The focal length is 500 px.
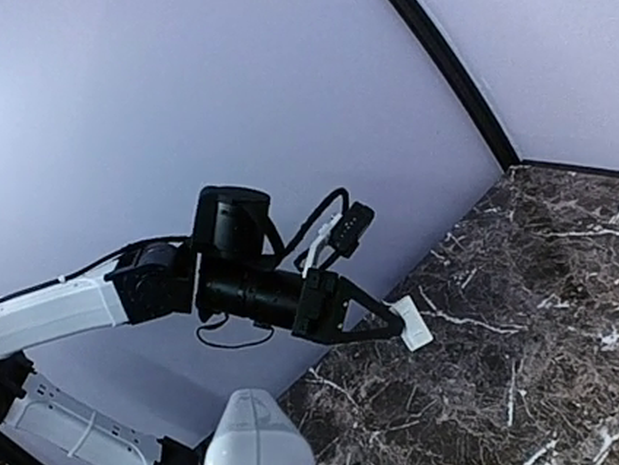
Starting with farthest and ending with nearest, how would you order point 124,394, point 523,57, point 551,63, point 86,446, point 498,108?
point 498,108
point 124,394
point 523,57
point 551,63
point 86,446

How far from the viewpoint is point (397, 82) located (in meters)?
0.819

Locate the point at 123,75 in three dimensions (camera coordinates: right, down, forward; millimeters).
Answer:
(-267, -234, 675)

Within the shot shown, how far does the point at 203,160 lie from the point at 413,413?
0.463 meters

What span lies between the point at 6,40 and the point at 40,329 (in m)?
0.449

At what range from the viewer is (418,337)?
0.483 metres

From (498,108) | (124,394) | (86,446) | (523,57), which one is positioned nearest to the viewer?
(86,446)

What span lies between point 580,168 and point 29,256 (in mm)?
875

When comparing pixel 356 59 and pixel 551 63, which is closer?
pixel 551 63

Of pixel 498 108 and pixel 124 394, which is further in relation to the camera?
pixel 498 108

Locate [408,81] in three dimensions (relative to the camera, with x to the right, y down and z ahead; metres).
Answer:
(0.171, -0.259, 0.825)

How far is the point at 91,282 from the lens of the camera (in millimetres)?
456

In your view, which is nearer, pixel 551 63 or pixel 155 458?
pixel 155 458

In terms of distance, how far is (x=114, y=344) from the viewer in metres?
0.723

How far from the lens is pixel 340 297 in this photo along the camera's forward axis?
469 millimetres

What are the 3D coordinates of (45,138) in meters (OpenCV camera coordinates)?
(-0.379, -0.144, 0.651)

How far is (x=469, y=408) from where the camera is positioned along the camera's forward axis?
52.2cm

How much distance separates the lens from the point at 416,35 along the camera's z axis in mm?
814

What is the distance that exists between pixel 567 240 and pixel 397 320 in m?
0.306

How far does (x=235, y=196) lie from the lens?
0.464m

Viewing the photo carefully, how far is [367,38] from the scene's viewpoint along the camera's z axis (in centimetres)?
79.0

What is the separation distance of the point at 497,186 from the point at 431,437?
47.8 centimetres

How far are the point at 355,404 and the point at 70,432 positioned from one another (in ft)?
1.231
